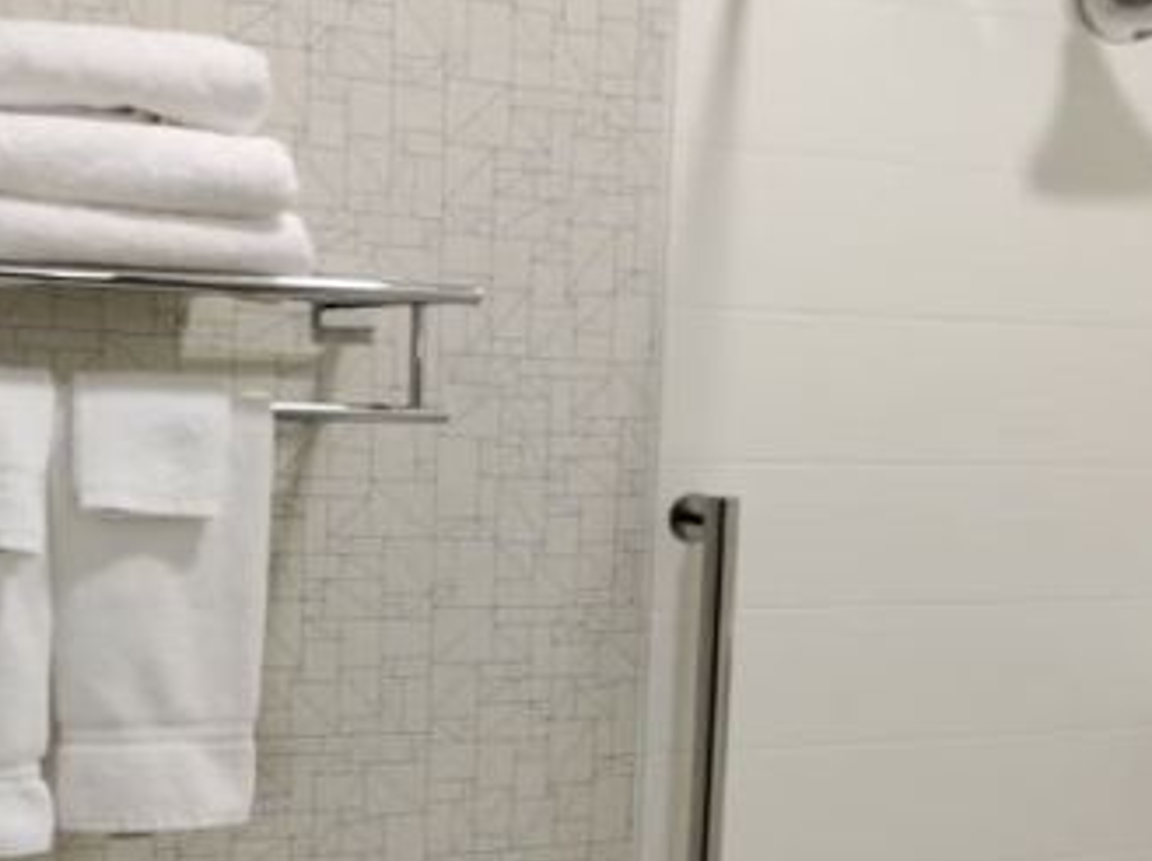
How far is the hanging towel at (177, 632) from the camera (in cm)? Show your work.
Opposite edges: (163, 377), (161, 832)
Actual size ≈ 35.9 cm
Apparent size = sqrt((163 - 161)^2 + (832 - 377)^2) = 455 px
Focal length ≈ 1780 px
Depth = focal length * actual size / apparent size = 1780 * 35.9 / 455 = 140.4 cm
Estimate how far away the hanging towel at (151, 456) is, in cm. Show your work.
Opposite edges: (69, 446), (232, 446)
Actual size ≈ 12.5 cm
Apparent size = 232 - 69 = 163 px
Depth = focal length * actual size / apparent size = 1780 * 12.5 / 163 = 136.5 cm
